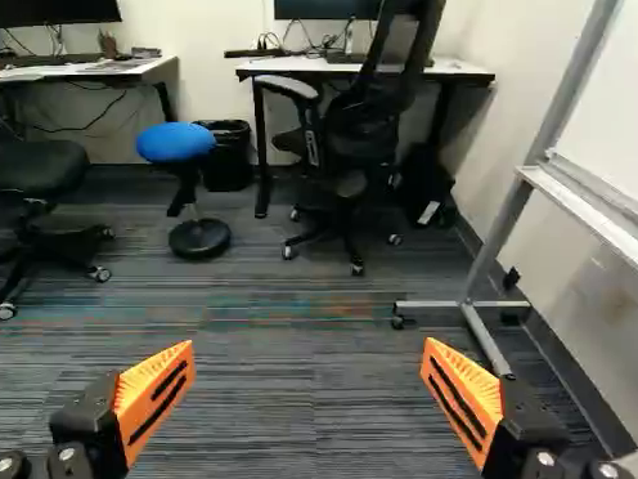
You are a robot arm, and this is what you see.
lens-to-pixel (281, 128) distance (feet) = 7
the blue stool located at (175, 143) distance to camera (feet) = 4
direct distance pixel (275, 196)–the blue stool located at (175, 143) (feet) = 3
the black chair located at (374, 110) depth from viewpoint (feet) = 4
the grey office chair located at (8, 169) depth estimate (feet) = 3
farther from camera (pixel (4, 308) vs pixel (459, 88)) = pixel (459, 88)
nearer the camera, pixel (485, 406) or pixel (224, 62) = pixel (485, 406)
